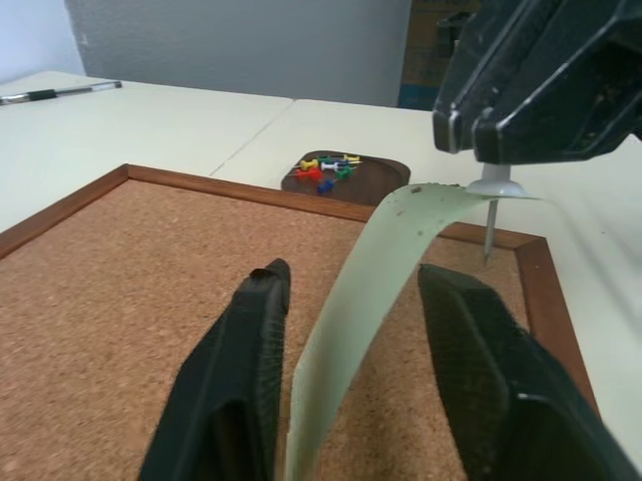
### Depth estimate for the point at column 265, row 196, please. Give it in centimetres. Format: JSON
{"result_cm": 26.0}

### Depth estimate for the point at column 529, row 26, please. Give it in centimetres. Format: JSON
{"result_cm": 6.9}

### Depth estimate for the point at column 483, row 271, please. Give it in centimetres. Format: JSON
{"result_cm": 20.6}

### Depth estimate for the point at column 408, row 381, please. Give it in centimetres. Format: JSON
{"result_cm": 14.8}

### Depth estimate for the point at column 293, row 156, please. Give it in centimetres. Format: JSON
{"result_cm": 35.5}

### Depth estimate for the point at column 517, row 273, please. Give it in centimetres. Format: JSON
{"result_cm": 20.7}

